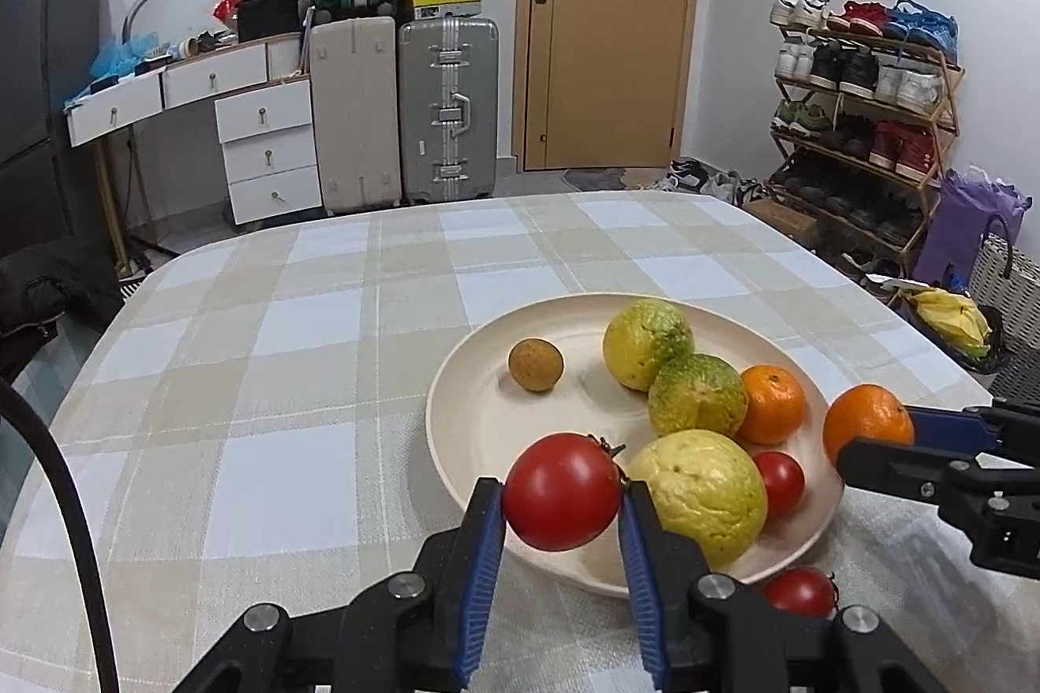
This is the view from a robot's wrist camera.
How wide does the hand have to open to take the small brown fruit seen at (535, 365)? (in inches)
About 1.4 in, judging by the image.
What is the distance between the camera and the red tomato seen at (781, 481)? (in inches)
About 8.4 in.
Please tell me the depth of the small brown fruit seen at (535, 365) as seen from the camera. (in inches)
11.4 in, roughly.
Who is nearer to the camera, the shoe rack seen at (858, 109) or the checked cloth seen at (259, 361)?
The checked cloth is nearer.
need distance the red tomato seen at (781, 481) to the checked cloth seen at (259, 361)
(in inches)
My estimate is 14.1 in.
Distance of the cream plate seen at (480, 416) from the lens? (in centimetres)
That's 27.8 cm.
